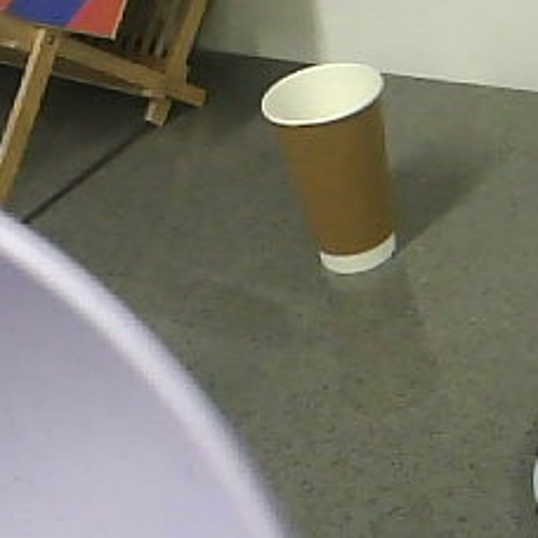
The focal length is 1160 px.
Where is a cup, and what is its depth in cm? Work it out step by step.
Pixel: (319, 107)
Endpoints: (320, 67), (337, 271)
Size in pixels = √((337 - 320)² + (271 - 67)²) = 205 px
Physical size ≈ 14.8 cm
Depth = focal length × physical size / size in pixels = 1160 × 14.8 / 205 = 83.7 cm
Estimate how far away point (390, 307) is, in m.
0.83
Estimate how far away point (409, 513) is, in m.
0.68
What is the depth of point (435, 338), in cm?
79.7
